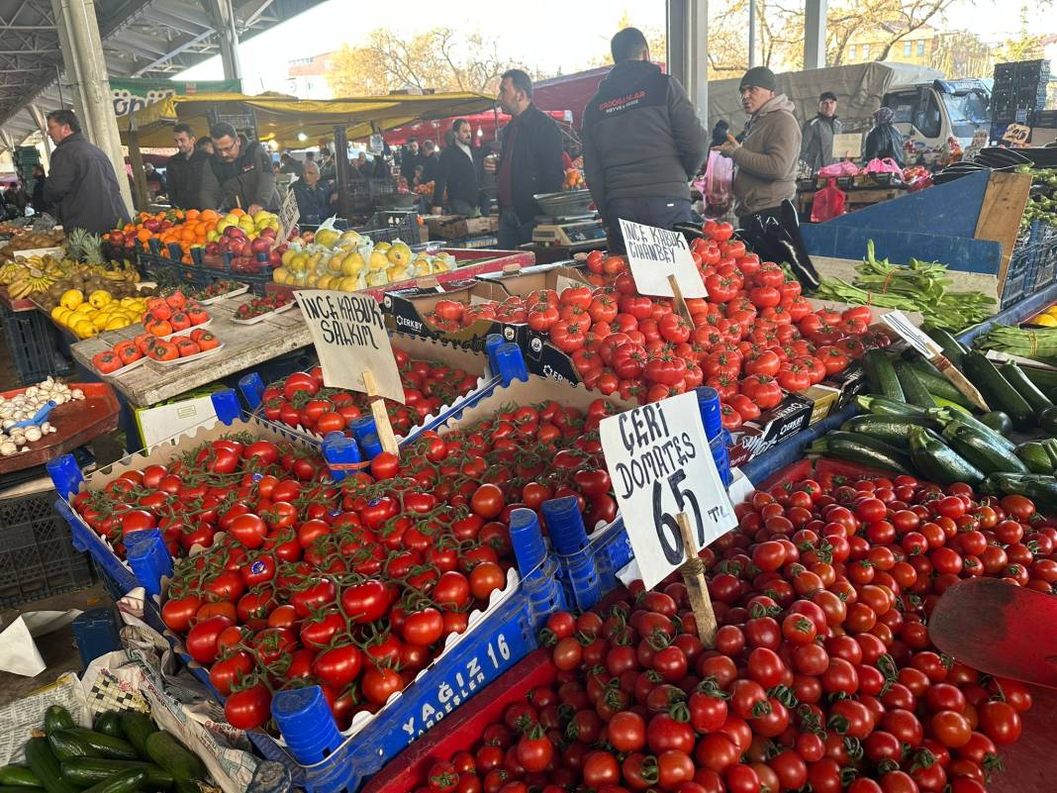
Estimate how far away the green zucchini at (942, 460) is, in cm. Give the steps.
Endpoints: (909, 430), (977, 486)
Actual span ≈ 28.9 cm
Span in the image = √((977 − 909)² + (486 − 430)²) = 88 px
Focal length ≈ 690 px
Depth = focal length × actual span ÷ span in the image = 690 × 28.9 ÷ 88 = 226.6 cm
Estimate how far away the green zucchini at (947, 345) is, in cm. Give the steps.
Endpoints: (925, 328), (962, 367)
Actual span ≈ 24.0 cm
Span in the image = √((962 − 925)² + (367 − 328)²) = 54 px
Depth = focal length × actual span ÷ span in the image = 690 × 24.0 ÷ 54 = 306.7 cm
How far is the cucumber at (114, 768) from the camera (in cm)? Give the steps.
Endpoints: (62, 775), (171, 776)
Actual span ≈ 27.7 cm
Span in the image = √((171 − 62)² + (776 − 775)²) = 109 px
Depth = focal length × actual span ÷ span in the image = 690 × 27.7 ÷ 109 = 175.3 cm
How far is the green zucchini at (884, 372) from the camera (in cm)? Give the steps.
Endpoints: (874, 348), (890, 400)
Actual span ≈ 22.9 cm
Span in the image = √((890 − 874)² + (400 − 348)²) = 54 px
Depth = focal length × actual span ÷ span in the image = 690 × 22.9 ÷ 54 = 292.6 cm
